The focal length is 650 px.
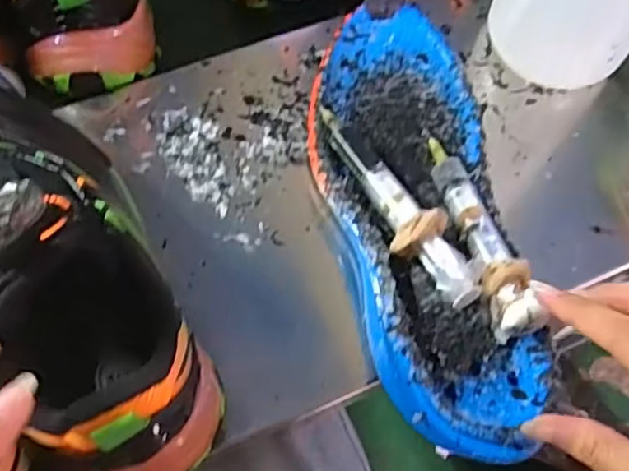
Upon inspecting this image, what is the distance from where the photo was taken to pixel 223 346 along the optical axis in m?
0.35

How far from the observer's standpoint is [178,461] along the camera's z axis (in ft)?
0.89

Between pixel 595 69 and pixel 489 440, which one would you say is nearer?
pixel 489 440

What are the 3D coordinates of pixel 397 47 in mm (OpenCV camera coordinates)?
(51, -117, 415)

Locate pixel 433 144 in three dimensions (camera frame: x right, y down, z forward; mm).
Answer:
(67, -51, 375)

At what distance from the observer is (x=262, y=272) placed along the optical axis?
0.37 meters

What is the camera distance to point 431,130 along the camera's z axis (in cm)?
39.5

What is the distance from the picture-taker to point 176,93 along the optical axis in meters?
0.42

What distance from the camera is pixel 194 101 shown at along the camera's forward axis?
16.32 inches

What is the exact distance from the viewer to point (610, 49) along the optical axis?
0.40 m

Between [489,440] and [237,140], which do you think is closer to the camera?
[489,440]

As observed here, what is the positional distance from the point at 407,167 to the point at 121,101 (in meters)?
0.18

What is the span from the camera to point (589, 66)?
41.8cm

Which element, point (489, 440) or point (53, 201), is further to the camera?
point (489, 440)

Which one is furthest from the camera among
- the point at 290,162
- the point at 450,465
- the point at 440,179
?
the point at 450,465

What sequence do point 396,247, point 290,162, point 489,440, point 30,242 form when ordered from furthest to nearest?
1. point 290,162
2. point 396,247
3. point 489,440
4. point 30,242

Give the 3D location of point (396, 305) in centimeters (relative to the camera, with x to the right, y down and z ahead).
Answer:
(4.0, 3.5, 31.9)

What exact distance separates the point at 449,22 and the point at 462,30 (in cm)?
1.1

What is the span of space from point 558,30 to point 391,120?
11.5cm

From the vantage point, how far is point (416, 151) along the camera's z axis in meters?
0.39

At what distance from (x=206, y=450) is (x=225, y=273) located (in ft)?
0.35

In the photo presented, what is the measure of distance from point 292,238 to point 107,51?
0.548 ft

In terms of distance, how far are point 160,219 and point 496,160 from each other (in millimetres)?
211
